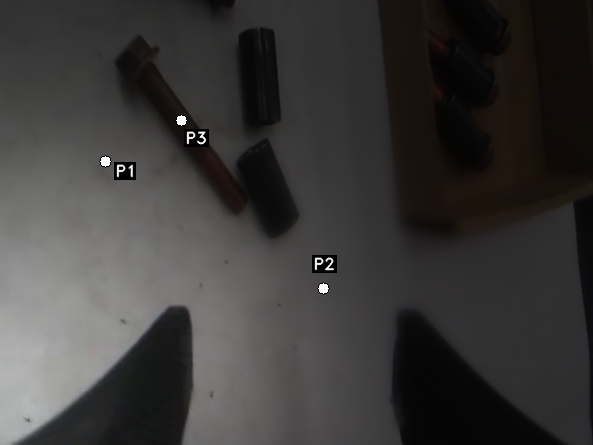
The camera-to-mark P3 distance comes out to 19 cm.
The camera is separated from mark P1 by 19 cm.
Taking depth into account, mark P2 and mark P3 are 11 cm apart.
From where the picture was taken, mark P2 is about 24 cm away.
